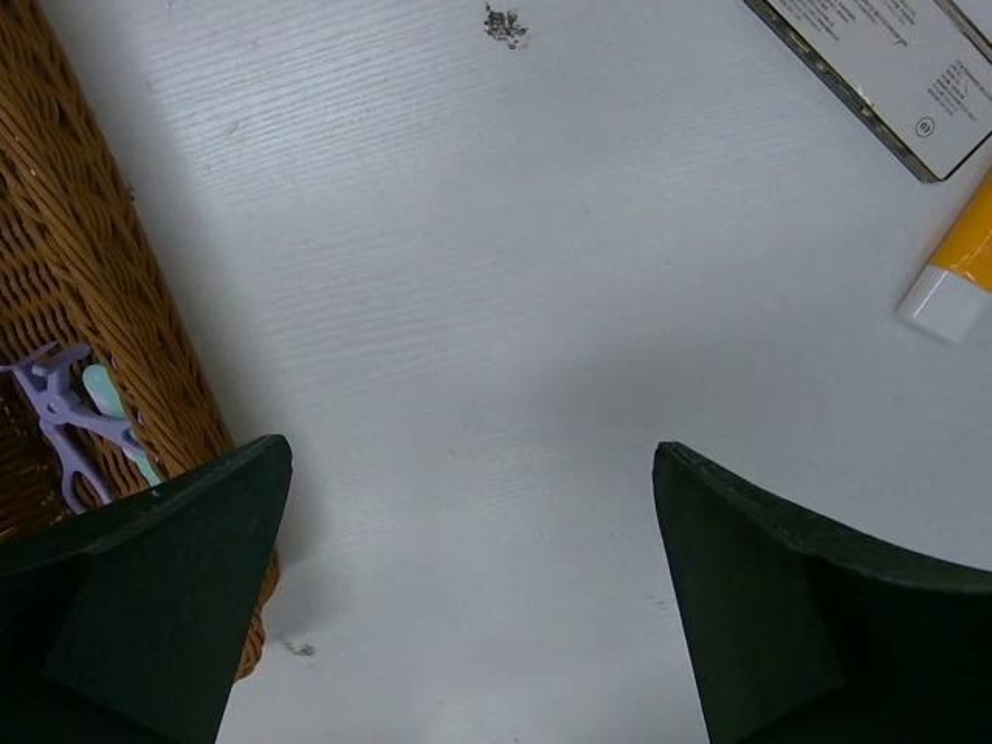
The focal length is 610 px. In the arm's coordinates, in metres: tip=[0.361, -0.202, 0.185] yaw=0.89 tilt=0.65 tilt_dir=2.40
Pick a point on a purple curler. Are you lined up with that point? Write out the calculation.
Purple curler: at (59, 409)
Spot straight below the gripper: (467, 339)
Gap right in the image ≈ -0.199 m
Gap up in the image ≈ -0.030 m
Image right, in the arm's axes = (cos(yaw), sin(yaw)) = (cos(0.89), sin(0.89)) = (0.629, 0.777)
Image up, in the arm's axes = (-sin(yaw), cos(yaw)) = (-0.777, 0.629)
Move = gap right × image right + gap up × image up = -0.199 × (0.629, 0.777) + (-0.030) × (-0.777, 0.629) = (-0.102, -0.173) m
Goal = tip + move = (0.361, -0.202) + (-0.102, -0.173) = (0.259, -0.375) m
Length of the move = √((-0.102)² + (-0.173)²) = 0.201 m
Lined up (within 0.02 m)? 0.201 ≥ 0.02, so no
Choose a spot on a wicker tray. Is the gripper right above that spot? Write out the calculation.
Wicker tray: at (81, 278)
Spot straight below the gripper: (467, 339)
Gap right in the image ≈ -0.153 m
Gap up in the image ≈ 0.036 m
Image right, in the arm's axes = (cos(yaw), sin(yaw)) = (cos(0.89), sin(0.89)) = (0.629, 0.777)
Image up, in the arm's axes = (-sin(yaw), cos(yaw)) = (-0.777, 0.629)
Move = gap right × image right + gap up × image up = -0.153 × (0.629, 0.777) + 0.036 × (-0.777, 0.629) = (-0.124, -0.096) m
Goal = tip + move = (0.361, -0.202) + (-0.124, -0.096) = (0.237, -0.298) m
Length of the move = √((-0.124)² + (-0.096)²) = 0.157 m
Lined up (within 0.02 m)? 0.157 ≥ 0.02, so no
